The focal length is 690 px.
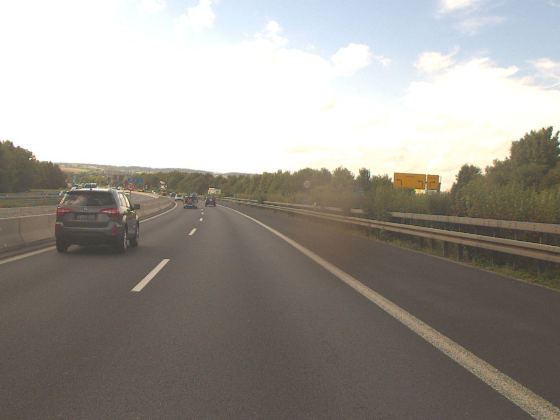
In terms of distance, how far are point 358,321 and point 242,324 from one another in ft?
5.10

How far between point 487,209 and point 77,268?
10788 millimetres

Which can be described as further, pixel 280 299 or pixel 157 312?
pixel 280 299

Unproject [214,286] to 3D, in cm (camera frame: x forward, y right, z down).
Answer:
(1222, -116, 130)

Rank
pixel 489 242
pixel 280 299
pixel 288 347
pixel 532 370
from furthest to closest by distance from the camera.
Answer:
pixel 489 242 > pixel 280 299 > pixel 288 347 > pixel 532 370

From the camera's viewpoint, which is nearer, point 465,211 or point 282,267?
point 282,267

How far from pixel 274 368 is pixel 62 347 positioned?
2.28 m

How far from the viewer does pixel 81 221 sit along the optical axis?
16.3 meters

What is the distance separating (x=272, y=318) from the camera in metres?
9.03

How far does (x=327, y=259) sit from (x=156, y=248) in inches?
234

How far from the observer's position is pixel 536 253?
14997mm

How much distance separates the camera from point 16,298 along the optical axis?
33.8 ft

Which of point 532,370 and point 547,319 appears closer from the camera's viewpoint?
point 532,370

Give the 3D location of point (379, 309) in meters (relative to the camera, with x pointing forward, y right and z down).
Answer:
(9.87, 1.41, 1.34)

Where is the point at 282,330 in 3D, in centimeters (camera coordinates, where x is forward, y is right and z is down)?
(816, 3, 136)

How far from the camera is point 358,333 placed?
807cm

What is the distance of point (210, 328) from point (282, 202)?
64.7 metres

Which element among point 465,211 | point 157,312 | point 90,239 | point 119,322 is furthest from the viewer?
point 465,211

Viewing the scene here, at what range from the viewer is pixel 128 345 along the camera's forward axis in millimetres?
7234

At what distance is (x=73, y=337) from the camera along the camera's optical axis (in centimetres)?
747

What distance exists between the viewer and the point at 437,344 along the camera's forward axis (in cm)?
757

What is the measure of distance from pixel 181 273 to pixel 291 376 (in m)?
8.34

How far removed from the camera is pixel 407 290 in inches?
485
